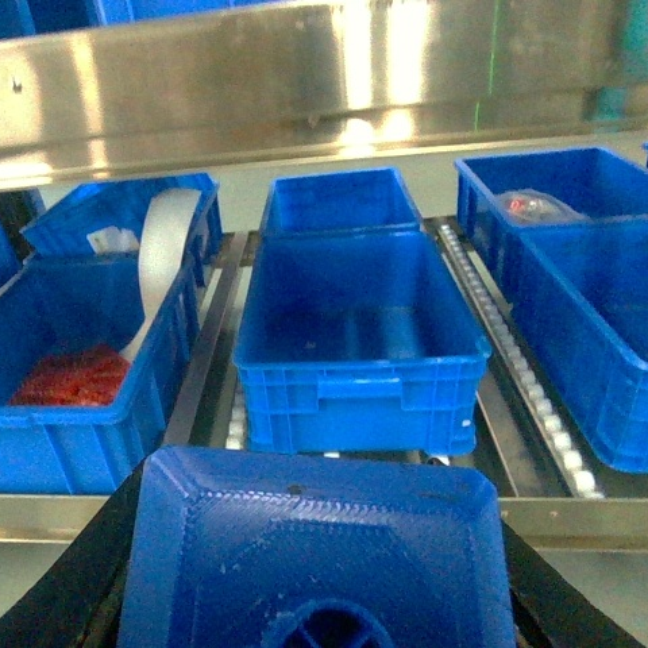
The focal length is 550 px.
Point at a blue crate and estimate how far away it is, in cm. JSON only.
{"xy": [367, 334], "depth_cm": 103.2}
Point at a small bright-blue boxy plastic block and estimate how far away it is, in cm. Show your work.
Location: (262, 550)
Edge pixels: (132, 547), (502, 547)
Size in the image = 502 - 132 = 370 px
Physical size ≈ 4.4 cm
Depth = focal length * physical size / size in the image = 550 * 4.4 / 370 = 6.5 cm
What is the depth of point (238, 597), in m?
0.061
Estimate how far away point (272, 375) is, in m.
0.696
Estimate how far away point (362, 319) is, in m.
1.073
